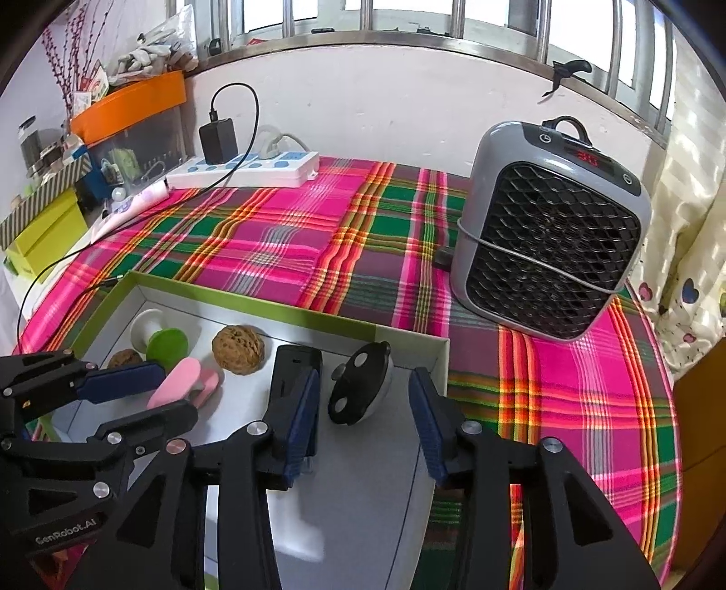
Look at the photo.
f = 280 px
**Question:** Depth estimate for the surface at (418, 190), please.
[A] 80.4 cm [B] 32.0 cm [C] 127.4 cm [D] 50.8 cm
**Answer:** [B]

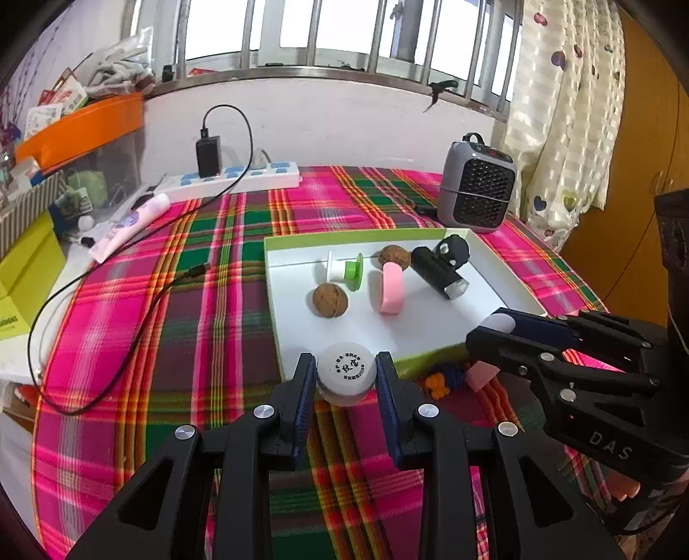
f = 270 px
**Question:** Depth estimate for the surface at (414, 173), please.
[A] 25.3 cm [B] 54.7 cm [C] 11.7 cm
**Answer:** [B]

